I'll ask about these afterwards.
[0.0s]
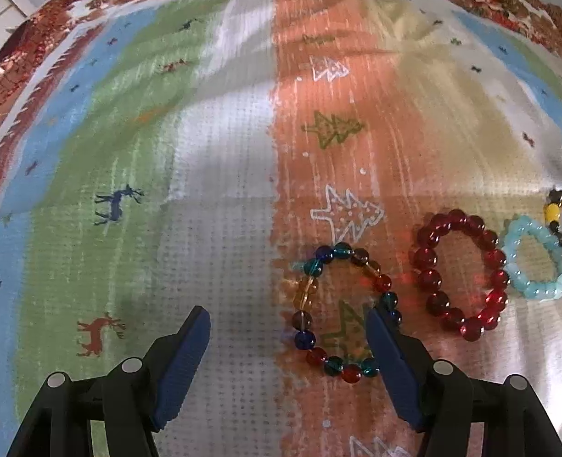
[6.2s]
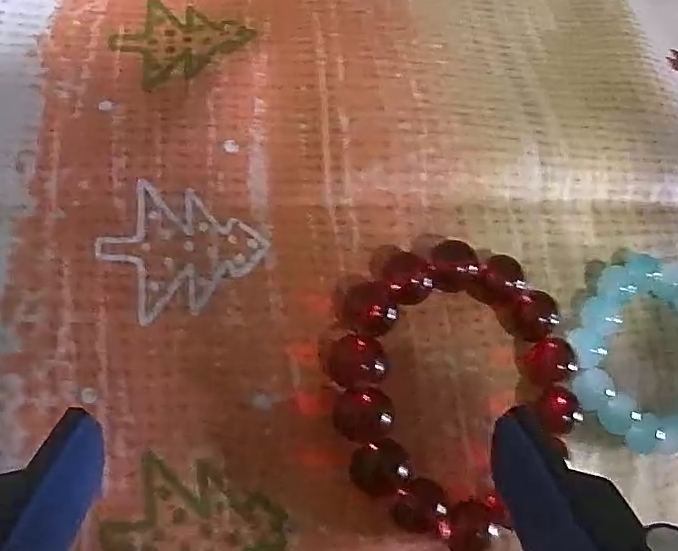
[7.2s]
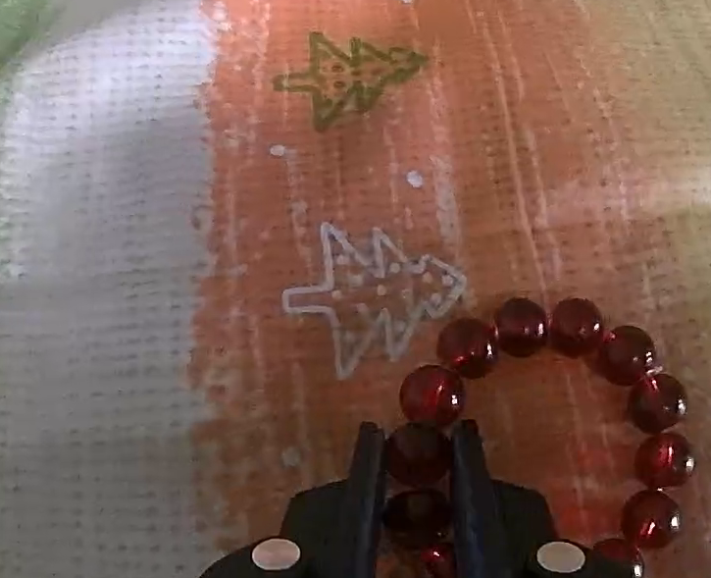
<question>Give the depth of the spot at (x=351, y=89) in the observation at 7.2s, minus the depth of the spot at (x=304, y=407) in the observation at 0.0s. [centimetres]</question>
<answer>5.0 cm</answer>
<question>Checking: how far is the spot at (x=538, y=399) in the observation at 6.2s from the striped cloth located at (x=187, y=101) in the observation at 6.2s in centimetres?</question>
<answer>12.2 cm</answer>
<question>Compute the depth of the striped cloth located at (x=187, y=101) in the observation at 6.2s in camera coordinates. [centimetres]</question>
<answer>16.0 cm</answer>
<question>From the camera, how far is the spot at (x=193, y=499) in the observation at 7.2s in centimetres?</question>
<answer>12.2 cm</answer>
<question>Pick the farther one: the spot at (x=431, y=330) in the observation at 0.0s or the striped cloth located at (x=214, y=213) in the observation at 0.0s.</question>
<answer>The striped cloth located at (x=214, y=213) in the observation at 0.0s</answer>
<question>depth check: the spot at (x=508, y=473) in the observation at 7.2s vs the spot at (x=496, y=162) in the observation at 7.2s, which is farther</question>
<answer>The spot at (x=496, y=162) in the observation at 7.2s</answer>
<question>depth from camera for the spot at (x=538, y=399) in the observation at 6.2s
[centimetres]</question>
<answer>15.0 cm</answer>
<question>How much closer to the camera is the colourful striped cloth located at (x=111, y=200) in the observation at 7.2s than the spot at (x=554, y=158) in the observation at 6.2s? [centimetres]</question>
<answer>2.7 cm</answer>
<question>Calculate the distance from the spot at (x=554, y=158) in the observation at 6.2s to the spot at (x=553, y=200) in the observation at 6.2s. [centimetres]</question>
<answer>1.5 cm</answer>
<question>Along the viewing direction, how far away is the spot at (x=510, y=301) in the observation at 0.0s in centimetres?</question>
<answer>12.5 cm</answer>
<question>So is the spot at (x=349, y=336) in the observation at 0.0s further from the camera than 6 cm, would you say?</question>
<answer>Yes</answer>
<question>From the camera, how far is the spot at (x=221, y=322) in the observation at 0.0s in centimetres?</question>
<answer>12.8 cm</answer>
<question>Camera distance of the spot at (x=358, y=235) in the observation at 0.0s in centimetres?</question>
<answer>14.9 cm</answer>
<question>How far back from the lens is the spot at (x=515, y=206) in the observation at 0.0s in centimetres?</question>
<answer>15.1 cm</answer>
